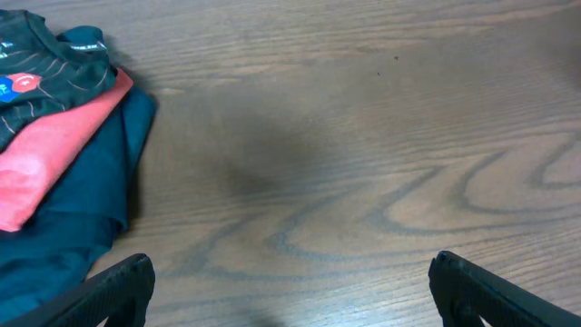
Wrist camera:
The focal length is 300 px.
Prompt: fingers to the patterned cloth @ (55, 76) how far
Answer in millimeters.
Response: Something like 291 mm.

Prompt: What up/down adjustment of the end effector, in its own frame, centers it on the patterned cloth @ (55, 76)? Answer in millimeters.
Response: The gripper should go 27 mm up.

